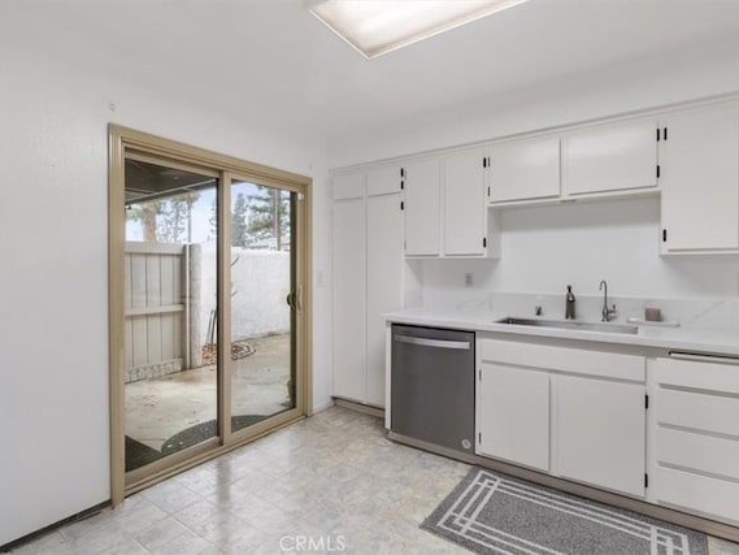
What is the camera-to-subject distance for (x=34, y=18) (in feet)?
6.10

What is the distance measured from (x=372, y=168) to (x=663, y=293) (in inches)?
93.3

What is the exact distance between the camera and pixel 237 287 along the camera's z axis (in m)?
3.07

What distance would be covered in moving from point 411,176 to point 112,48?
2.11 m

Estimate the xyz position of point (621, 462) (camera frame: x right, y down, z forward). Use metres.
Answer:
(1.39, 1.02, 2.16)

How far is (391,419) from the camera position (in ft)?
9.88

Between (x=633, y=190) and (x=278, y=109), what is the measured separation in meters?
2.44

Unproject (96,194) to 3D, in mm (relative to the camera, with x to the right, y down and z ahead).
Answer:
(-1493, -455, 2156)

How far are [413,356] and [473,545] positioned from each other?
124 centimetres

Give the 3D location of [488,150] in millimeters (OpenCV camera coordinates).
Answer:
(883, -938, 2897)

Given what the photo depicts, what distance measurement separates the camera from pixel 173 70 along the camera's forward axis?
2.32m

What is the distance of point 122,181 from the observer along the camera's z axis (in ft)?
7.42

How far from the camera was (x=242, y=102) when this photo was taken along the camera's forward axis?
2.74 m

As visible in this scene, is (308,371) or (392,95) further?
(308,371)

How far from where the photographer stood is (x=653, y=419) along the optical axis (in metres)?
2.09

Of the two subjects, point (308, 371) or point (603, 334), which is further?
point (308, 371)

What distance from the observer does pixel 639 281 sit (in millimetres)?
2647

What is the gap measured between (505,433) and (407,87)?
2.35 meters

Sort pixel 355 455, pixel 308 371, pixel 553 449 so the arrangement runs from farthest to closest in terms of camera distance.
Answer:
pixel 308 371 > pixel 355 455 > pixel 553 449

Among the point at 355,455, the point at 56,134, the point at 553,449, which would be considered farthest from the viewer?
the point at 355,455

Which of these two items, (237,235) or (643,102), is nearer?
(643,102)

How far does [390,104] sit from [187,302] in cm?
205

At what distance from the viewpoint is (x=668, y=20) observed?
1.91 metres
